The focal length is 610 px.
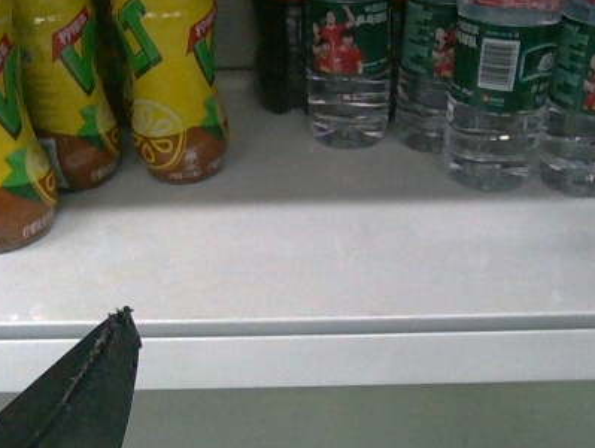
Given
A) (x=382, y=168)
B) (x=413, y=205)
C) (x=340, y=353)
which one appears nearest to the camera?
(x=340, y=353)

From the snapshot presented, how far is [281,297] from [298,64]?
0.772 feet

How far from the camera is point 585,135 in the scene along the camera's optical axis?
0.369 m

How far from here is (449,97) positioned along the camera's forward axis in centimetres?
39.1

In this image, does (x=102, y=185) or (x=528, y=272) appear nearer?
(x=528, y=272)

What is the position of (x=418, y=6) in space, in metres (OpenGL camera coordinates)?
(0.083, 0.150, -0.404)

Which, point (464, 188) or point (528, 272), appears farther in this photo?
point (464, 188)

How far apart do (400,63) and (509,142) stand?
0.107 m

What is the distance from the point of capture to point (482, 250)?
0.347m

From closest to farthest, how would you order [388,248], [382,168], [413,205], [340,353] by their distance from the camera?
[340,353] → [388,248] → [413,205] → [382,168]

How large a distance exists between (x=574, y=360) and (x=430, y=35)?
0.231 meters

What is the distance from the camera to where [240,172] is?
0.436 metres

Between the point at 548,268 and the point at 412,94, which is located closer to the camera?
the point at 548,268

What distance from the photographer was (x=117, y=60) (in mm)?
397

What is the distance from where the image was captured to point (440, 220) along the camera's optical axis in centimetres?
37.5

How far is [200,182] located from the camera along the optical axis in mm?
424

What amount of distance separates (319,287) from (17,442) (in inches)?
10.10

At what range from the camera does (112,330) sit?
9.2 centimetres

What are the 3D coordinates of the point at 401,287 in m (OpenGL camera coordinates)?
(0.056, -0.034, -0.322)

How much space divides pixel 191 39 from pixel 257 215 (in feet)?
0.380

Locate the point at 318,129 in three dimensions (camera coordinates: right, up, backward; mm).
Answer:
(17, 74, -466)

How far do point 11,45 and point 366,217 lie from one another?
222 millimetres

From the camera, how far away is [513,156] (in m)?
0.387
